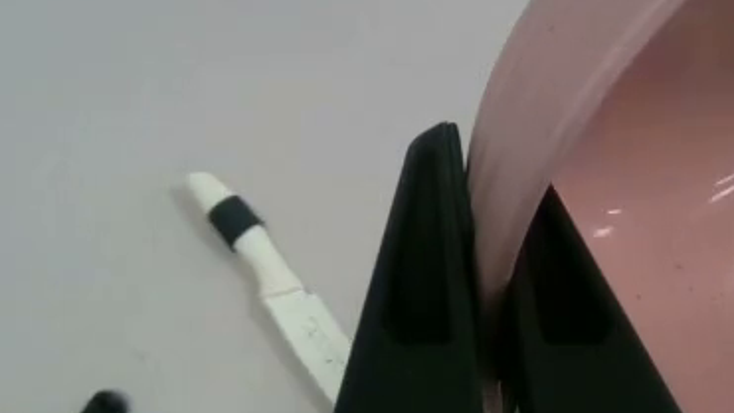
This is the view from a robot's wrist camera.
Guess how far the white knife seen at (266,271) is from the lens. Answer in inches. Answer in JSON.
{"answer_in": 14.7}
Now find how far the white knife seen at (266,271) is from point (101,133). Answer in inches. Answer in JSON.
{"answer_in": 6.3}
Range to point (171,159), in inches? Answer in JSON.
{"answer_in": 17.0}
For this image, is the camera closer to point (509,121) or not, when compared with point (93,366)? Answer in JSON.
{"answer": true}
